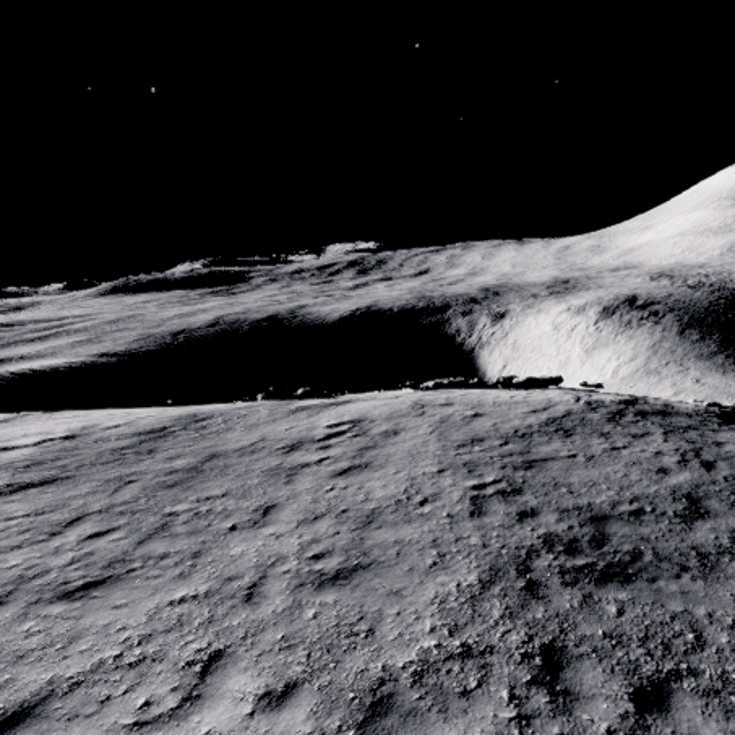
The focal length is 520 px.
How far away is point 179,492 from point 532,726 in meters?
8.58

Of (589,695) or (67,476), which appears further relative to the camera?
(67,476)

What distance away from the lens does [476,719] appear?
5.64 m

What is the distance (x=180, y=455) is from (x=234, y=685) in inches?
352

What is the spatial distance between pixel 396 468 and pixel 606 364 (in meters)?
64.9

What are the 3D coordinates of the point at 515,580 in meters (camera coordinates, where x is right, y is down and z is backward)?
(2.17, 3.18, -8.00)

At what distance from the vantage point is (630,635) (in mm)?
6914

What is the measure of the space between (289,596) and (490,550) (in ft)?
11.0

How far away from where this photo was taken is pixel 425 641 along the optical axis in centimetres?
675

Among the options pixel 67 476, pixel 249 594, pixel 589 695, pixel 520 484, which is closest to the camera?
pixel 589 695

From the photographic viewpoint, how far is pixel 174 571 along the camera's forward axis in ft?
27.9

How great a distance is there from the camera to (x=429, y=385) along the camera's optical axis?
77.1ft

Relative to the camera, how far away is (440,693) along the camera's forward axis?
5.97 meters

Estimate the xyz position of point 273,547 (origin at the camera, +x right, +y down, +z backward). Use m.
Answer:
(-1.67, 3.16, -9.07)

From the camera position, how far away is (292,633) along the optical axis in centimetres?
696

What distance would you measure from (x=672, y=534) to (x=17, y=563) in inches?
453

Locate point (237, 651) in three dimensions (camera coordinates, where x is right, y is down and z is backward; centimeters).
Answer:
(-168, 364, -666)

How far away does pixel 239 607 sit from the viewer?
24.6ft

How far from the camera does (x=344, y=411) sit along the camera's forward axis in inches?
687

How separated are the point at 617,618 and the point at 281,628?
14.6 ft

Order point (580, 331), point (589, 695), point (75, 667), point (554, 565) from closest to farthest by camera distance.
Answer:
point (589, 695) → point (75, 667) → point (554, 565) → point (580, 331)

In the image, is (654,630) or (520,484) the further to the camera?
(520,484)

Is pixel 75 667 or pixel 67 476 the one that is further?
pixel 67 476
